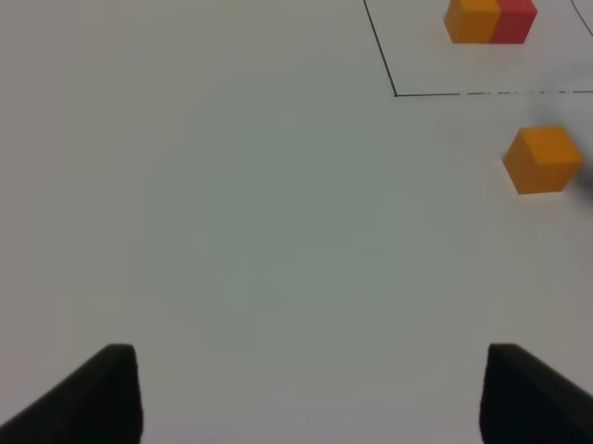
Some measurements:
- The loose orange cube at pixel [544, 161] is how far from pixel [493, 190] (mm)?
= 37
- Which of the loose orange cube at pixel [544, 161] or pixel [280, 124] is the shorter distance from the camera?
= loose orange cube at pixel [544, 161]
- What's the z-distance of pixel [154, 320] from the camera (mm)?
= 309
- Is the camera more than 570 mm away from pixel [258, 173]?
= No
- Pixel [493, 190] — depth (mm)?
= 388
